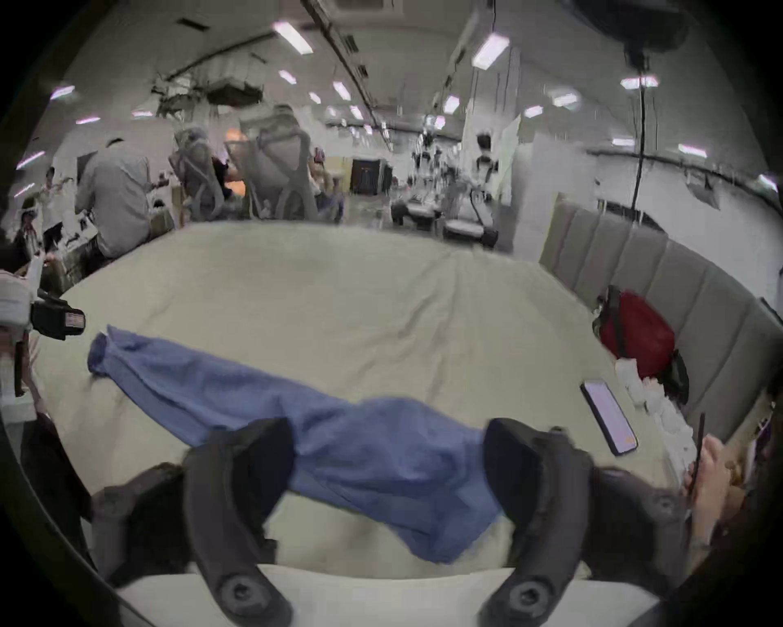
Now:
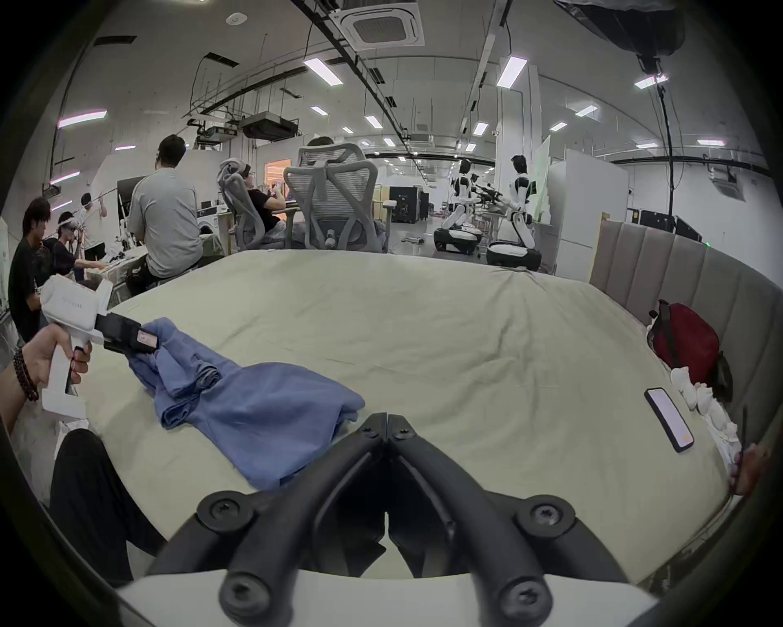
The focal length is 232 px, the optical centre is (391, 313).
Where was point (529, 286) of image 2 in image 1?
[467, 264]
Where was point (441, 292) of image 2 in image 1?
[368, 265]
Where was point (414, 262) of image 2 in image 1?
[349, 235]
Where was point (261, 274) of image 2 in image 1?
[198, 249]
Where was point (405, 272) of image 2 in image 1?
[338, 244]
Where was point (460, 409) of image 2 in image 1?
[347, 389]
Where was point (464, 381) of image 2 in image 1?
[359, 360]
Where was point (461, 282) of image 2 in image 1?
[394, 256]
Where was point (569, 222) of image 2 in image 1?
[529, 204]
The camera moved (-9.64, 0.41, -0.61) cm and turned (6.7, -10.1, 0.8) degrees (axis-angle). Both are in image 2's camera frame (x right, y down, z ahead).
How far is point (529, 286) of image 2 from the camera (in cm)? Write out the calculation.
Same point in image 1: (467, 264)
Lens distortion: too large to triangulate
Depth by eye ~ 76.1 cm
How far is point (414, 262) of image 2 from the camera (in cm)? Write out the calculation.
Same point in image 1: (349, 235)
Lens distortion: small
Without the rotation = (349, 235) rotated by (-6.7, 10.1, -0.8) degrees = (390, 266)
Disparity in x = 390 - 414 = -24 px
Pixels from centre = 390 - 391 = -1 px
Depth = (focal length * move right - pixels from centre * move ahead) / disparity = (232 * (-9.64) - (-1) * (-0.61)) / (-24) = (-2236.48 - 0.61) / (-24) = -2237.09 / (-24) = 93.2 cm
